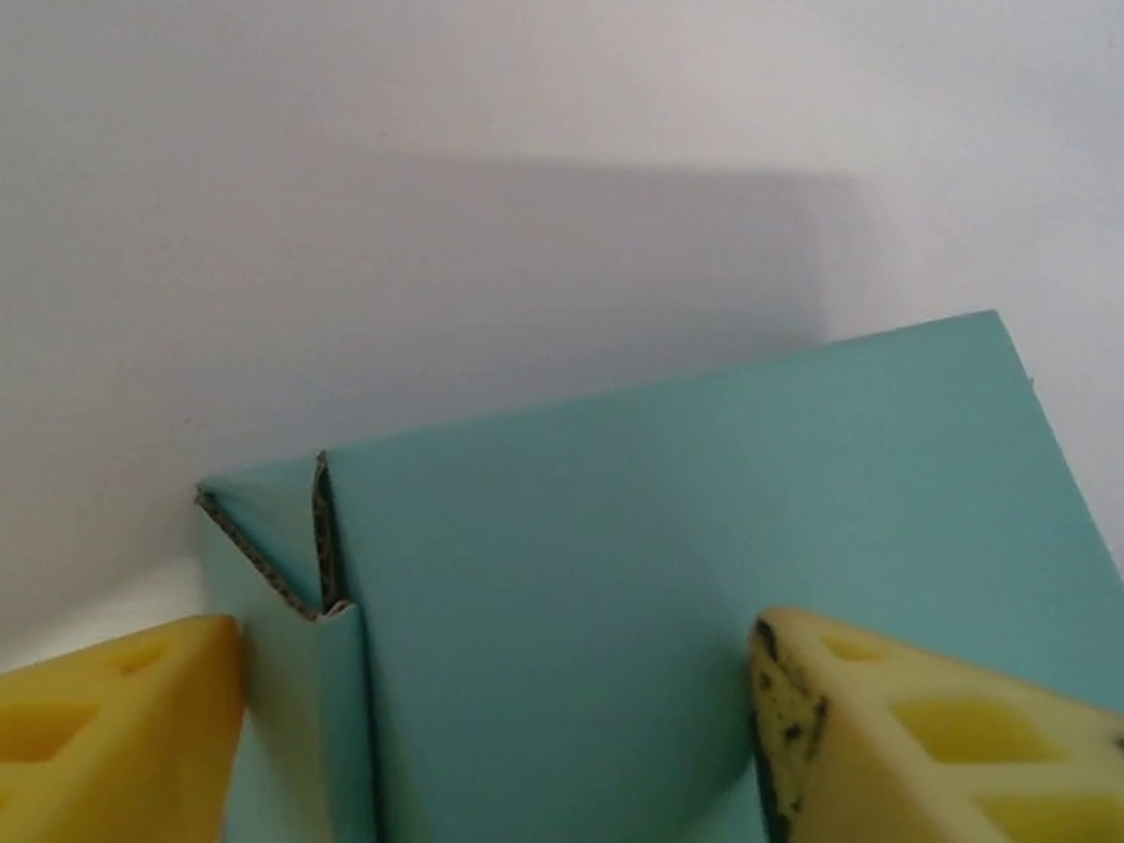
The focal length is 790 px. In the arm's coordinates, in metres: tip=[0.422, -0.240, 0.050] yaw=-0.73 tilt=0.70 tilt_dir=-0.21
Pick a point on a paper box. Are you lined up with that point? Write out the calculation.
Paper box: at (649, 564)
Going straight down, the gripper lands at: (498, 654)
Offset right in the picture ≈ 0.014 m
Offset up in the picture ≈ 0.011 m
Picture right, in the arm's axes = (cos(yaw), sin(yaw)) = (cos(-0.73), sin(-0.73)) = (0.745, -0.667)
Picture up, in the arm's axes = (-sin(yaw), cos(yaw)) = (0.667, 0.745)
Move = offset right × picture right + offset up × picture up = 0.014 × (0.745, -0.667) + 0.011 × (0.667, 0.745) = (0.018, -0.001) m
Target = tip + move = (0.422, -0.240) + (0.018, -0.001) = (0.440, -0.241) m
Distance to move = √(0.018² + (-0.001)²) = 0.018 m
Lined up (within 0.02 m)? 0.018 < 0.02, so yes
